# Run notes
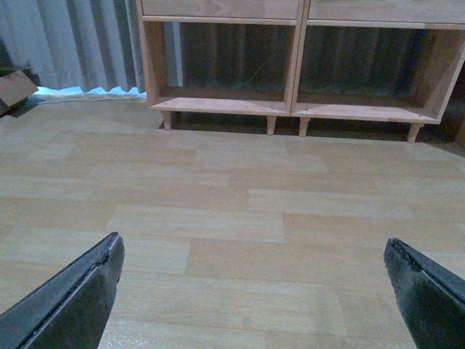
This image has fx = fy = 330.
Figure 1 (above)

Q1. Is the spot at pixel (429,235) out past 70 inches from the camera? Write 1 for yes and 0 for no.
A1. 0

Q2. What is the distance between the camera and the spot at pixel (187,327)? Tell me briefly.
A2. Roughly 25.0 inches from the viewpoint.

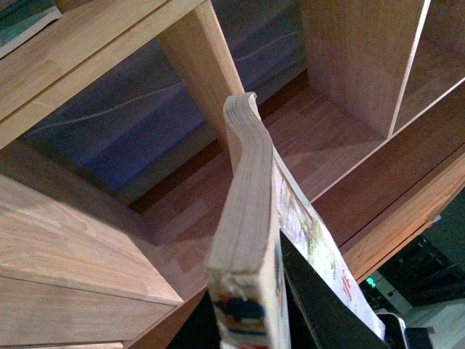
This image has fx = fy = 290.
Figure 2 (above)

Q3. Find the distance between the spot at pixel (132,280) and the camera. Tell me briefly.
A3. 21.0 inches from the camera.

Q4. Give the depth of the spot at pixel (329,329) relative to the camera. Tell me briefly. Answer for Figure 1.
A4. 25.4 inches or so.

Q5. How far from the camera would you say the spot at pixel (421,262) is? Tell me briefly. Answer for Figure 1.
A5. 3.4 inches, roughly.

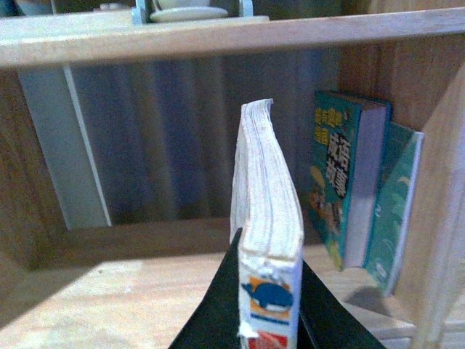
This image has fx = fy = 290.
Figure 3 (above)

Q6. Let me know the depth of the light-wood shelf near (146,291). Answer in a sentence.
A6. I'd estimate 17.2 inches.

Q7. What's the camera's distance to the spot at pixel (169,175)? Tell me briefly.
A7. About 26.6 inches.

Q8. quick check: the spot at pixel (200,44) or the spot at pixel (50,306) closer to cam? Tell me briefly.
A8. the spot at pixel (200,44)

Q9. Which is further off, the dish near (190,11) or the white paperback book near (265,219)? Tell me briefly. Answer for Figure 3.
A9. The dish, I'd say.

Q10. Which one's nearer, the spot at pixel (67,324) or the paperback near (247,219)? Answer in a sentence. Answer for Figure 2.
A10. It looks like the paperback near (247,219) is nearer.

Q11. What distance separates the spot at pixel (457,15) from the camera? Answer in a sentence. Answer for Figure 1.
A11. It's 44.2 inches away.

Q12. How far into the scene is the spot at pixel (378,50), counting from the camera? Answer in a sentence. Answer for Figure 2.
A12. The camera is 21.2 inches from the spot at pixel (378,50).

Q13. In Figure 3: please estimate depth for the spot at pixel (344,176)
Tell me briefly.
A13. Maybe 15.1 inches.

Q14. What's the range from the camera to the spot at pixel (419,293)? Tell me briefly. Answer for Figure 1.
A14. Close to 3.4 inches.

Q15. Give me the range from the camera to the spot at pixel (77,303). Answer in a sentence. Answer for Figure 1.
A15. It's roughly 2.9 inches from the lens.

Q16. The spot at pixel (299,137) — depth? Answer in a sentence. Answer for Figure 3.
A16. It's 24.8 inches away.

